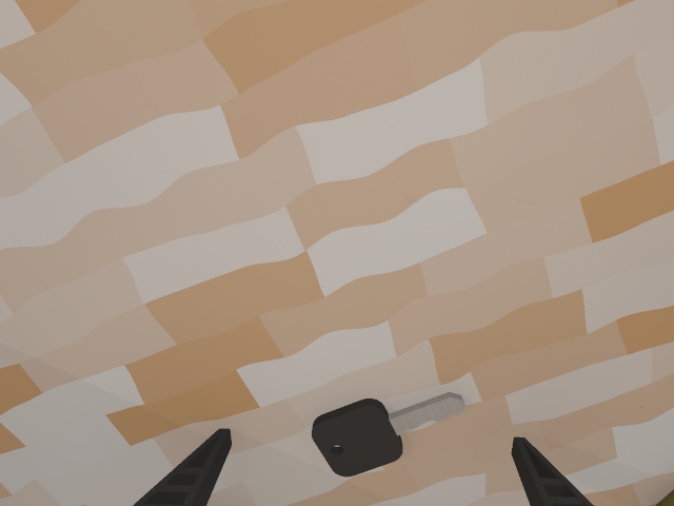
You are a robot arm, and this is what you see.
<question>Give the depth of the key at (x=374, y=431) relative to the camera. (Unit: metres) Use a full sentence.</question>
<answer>The key at (x=374, y=431) appears at a camera distance of 0.121 metres.</answer>
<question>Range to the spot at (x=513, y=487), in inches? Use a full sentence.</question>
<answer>In this image, the depth of the spot at (x=513, y=487) is roughly 5.2 inches.</answer>
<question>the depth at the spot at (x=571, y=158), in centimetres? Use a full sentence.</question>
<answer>The estimated depth of the spot at (x=571, y=158) from the camera is 9.3 centimetres.</answer>
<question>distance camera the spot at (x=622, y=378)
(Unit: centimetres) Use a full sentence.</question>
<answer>In camera coordinates, the spot at (x=622, y=378) has a depth of 11.5 centimetres.</answer>
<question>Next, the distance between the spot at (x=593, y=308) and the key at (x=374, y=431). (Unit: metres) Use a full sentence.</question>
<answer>The direct distance between the spot at (x=593, y=308) and the key at (x=374, y=431) works out to 0.073 metres.</answer>
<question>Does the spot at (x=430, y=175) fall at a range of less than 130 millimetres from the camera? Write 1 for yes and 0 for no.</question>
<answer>1</answer>
